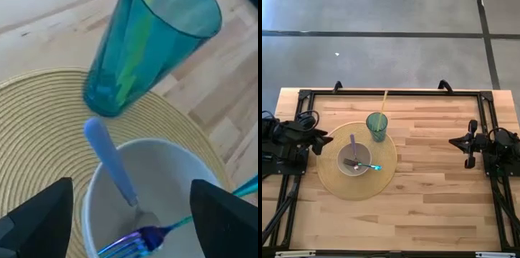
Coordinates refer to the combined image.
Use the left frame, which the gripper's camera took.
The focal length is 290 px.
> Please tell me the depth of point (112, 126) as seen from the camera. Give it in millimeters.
395
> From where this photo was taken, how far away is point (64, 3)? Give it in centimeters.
46.6
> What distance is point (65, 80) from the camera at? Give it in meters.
0.395
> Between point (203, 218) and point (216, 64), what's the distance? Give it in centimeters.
53.0
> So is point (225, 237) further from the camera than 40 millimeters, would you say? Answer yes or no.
Yes.
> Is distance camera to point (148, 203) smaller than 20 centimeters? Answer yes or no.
No.
